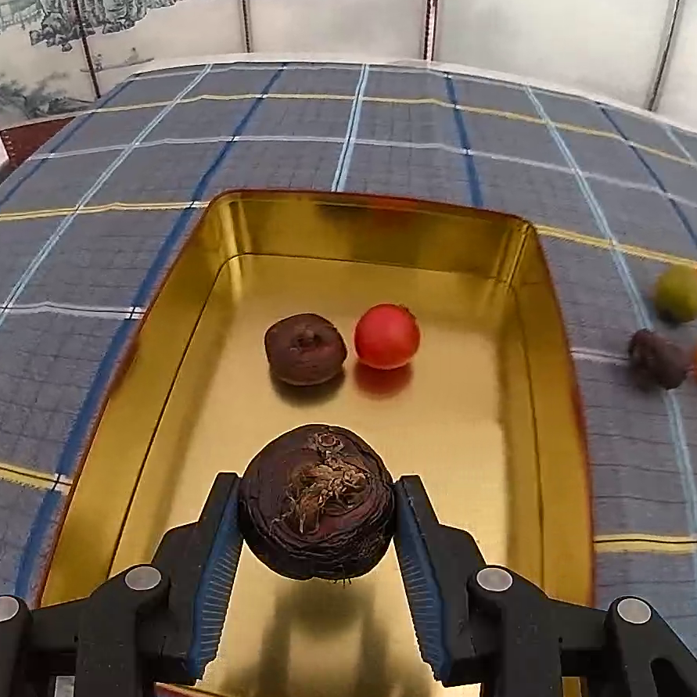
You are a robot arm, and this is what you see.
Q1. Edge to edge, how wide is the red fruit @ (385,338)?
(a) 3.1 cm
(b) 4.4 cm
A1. (a)

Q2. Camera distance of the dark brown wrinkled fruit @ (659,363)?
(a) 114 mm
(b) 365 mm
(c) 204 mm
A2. (c)

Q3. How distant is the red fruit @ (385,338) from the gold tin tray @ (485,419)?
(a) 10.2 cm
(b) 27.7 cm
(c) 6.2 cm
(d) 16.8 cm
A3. (c)

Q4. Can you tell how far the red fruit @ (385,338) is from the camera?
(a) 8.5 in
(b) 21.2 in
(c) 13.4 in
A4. (a)

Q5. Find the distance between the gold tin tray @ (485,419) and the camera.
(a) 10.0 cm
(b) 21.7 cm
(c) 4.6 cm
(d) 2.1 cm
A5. (b)

